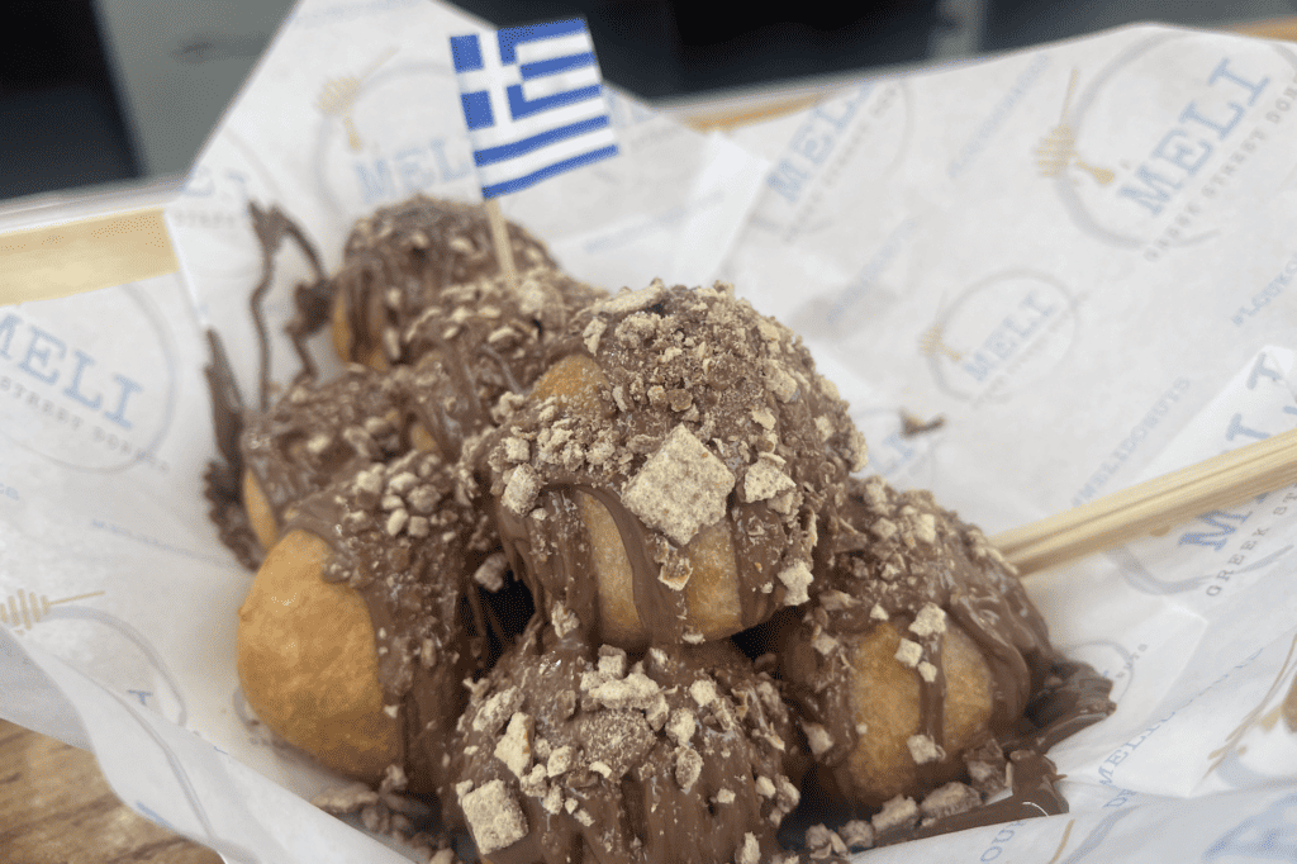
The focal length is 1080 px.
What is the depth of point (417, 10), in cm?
21.0
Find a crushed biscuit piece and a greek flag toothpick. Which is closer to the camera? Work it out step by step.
Crushed biscuit piece: pixel (680, 487), depth ≈ 11.3 cm
Greek flag toothpick: pixel (532, 103), depth ≈ 17.4 cm
Comparison: 11.3 < 17.4
Closer to the camera: crushed biscuit piece
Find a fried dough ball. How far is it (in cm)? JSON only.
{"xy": [670, 469], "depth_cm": 11.3}
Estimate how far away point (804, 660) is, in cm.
12.8
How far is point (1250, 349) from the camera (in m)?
0.148
